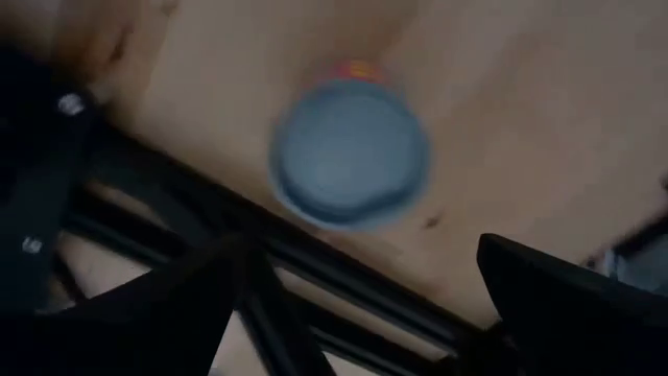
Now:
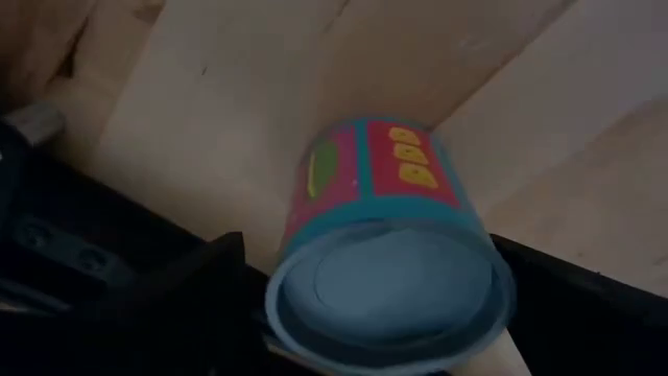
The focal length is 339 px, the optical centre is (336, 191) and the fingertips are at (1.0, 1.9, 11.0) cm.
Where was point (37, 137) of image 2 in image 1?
[101, 98]
